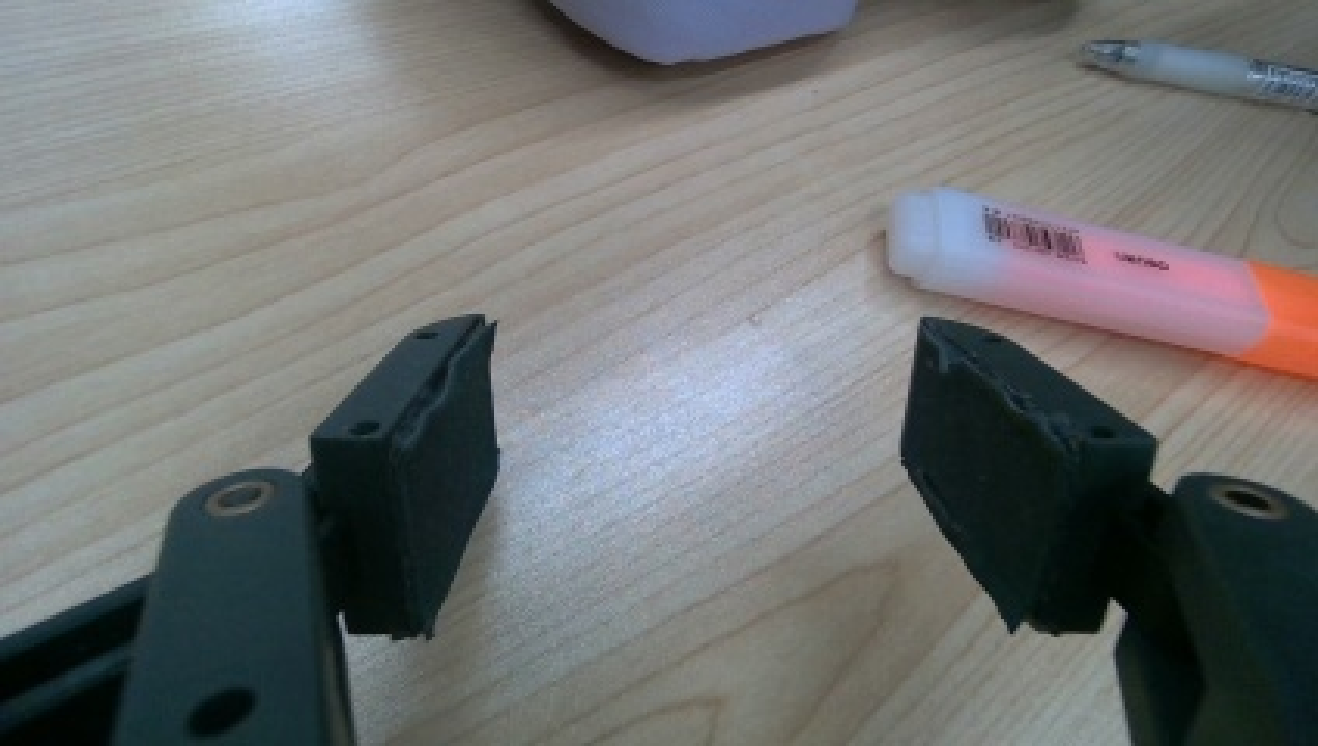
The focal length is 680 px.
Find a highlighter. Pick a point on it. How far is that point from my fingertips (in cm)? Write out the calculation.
Where the fingertips would meet: pixel (719, 385), depth ≈ 11.2 cm
Highlighter: pixel (980, 250), depth ≈ 14.3 cm
Ahead = object depth - fingertip depth = 14.3 - 11.2 = 3.1 cm
Right of the fingertips ≈ 5.9 cm
Down from the fingertips ≈ -2.8 cm
Total distance = sqrt(ahead^2 + right^2 + down^2) = sqrt(3.1^2 + 5.9^2 + (-2.8)^2) = 7.2 cm
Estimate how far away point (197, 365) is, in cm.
11.6
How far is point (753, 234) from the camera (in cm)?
15.4
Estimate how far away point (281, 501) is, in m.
0.07
